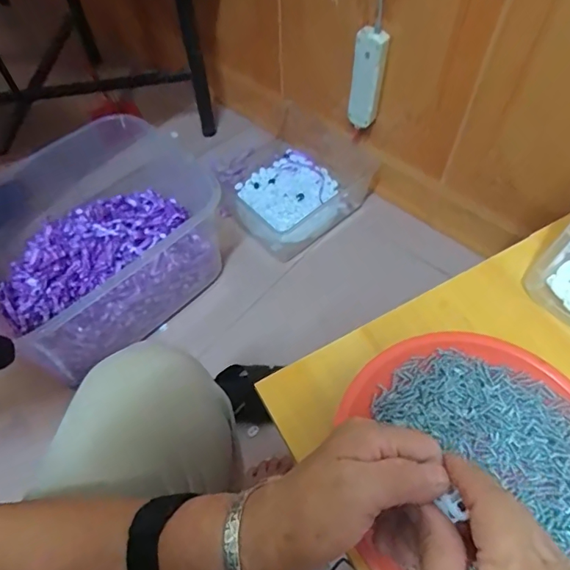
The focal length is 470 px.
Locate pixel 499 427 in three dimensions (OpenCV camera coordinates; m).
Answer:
(0.159, 0.106, 0.347)

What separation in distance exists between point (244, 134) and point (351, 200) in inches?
12.52

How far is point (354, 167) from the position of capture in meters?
1.262

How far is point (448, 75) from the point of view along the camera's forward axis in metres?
0.817

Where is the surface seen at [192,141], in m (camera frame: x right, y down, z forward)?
(-0.259, -0.403, 1.314)

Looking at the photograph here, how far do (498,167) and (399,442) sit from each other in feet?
2.564

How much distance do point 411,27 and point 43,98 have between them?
895mm

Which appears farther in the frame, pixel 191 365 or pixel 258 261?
pixel 258 261

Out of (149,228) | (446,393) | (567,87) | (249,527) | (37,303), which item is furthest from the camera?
(149,228)

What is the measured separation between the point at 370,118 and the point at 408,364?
0.735m

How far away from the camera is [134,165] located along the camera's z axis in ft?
4.103

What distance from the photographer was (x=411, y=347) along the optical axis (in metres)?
0.368

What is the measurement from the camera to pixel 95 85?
3.872 feet

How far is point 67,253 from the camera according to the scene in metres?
0.875

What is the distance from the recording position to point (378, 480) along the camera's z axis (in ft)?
0.765

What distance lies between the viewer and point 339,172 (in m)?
1.292

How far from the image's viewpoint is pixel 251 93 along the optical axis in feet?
4.342

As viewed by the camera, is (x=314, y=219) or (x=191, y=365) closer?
(x=191, y=365)

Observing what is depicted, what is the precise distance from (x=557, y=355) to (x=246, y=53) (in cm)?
109.3

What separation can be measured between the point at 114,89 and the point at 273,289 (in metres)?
0.676

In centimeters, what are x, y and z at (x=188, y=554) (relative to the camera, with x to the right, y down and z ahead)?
(-5.1, 14.2, 24.7)

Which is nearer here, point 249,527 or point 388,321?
point 249,527

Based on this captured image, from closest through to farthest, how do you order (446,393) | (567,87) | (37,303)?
(446,393) → (567,87) → (37,303)
